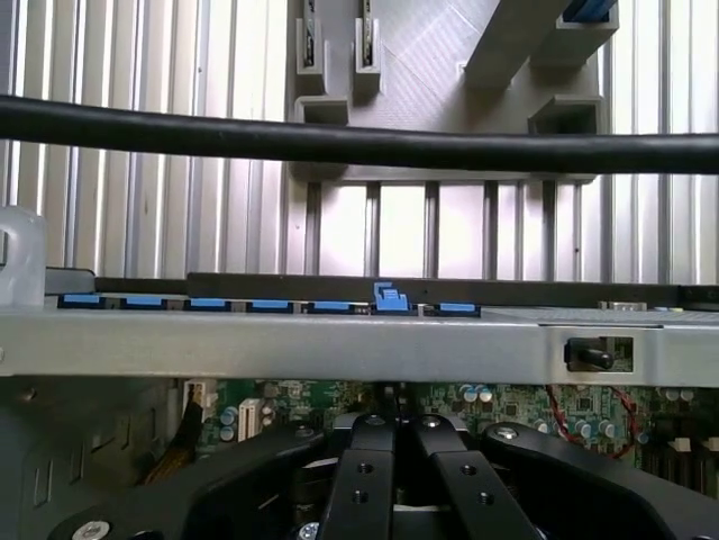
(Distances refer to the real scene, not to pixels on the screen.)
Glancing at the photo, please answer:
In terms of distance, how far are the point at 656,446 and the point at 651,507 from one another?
0.24 meters

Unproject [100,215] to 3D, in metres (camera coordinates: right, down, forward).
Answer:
(-0.170, -0.039, 0.289)

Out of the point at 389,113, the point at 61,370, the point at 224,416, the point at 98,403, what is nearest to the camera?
the point at 61,370

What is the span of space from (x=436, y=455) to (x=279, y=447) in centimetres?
3.6

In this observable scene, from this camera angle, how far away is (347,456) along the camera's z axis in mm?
95

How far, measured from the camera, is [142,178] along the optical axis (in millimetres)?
292

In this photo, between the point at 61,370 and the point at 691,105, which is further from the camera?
the point at 691,105

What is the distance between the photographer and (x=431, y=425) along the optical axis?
116 millimetres

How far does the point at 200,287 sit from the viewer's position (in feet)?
0.91

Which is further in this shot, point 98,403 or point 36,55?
point 36,55

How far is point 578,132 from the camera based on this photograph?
0.27m

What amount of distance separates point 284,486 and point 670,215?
31.8 cm

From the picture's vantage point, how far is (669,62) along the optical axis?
305 mm

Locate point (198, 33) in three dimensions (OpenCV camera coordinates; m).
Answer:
(-0.109, -0.164, 0.297)

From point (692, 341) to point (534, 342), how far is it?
0.149ft

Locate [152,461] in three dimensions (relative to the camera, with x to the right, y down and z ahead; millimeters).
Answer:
(-109, 99, 232)

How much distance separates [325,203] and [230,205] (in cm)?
6.2

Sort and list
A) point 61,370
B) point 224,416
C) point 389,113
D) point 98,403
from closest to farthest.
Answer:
point 61,370 → point 98,403 → point 224,416 → point 389,113

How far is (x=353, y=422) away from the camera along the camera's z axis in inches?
4.66

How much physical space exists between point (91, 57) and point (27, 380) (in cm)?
24.9

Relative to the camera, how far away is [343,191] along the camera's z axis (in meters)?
0.30

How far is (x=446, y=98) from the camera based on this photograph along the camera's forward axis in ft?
0.96
